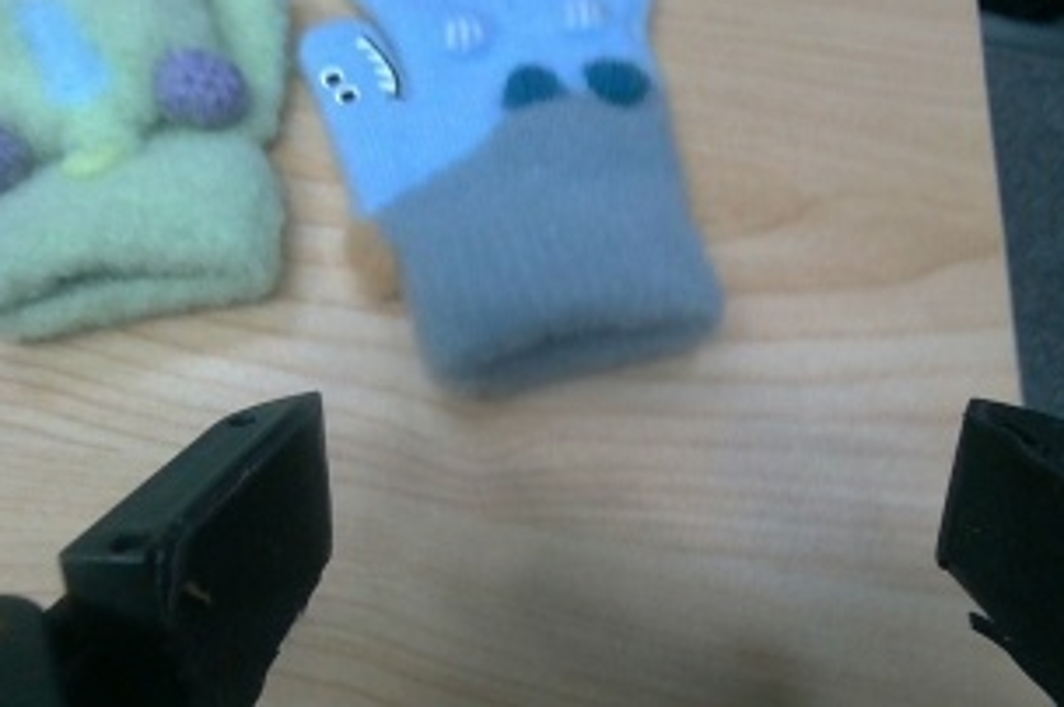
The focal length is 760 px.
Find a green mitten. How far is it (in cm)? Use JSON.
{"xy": [89, 92], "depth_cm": 14.9}
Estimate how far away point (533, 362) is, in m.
0.134
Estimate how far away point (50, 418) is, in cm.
13.9
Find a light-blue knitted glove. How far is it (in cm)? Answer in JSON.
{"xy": [491, 99], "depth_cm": 16.3}
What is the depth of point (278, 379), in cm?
14.4
